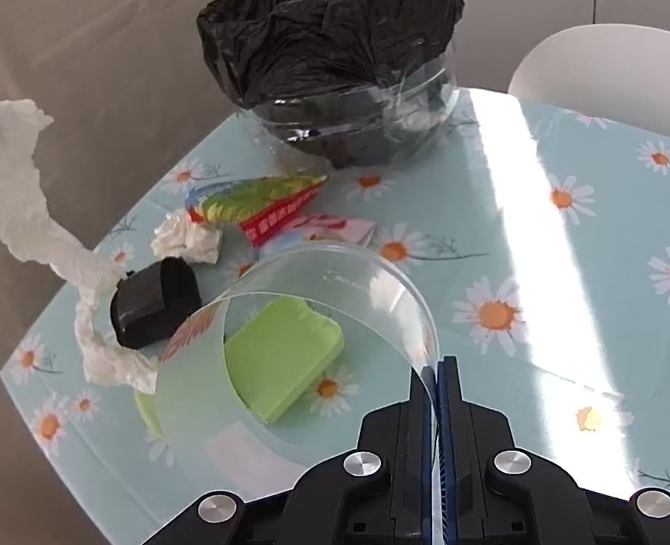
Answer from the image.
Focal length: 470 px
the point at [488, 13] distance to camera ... 125.2 cm.
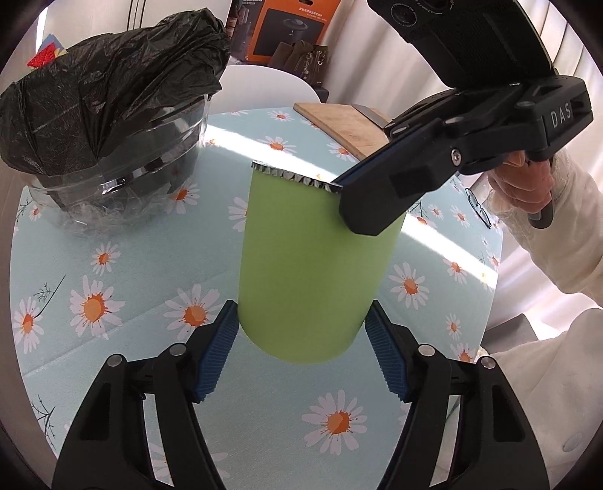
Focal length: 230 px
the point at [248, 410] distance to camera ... 14.4 cm.
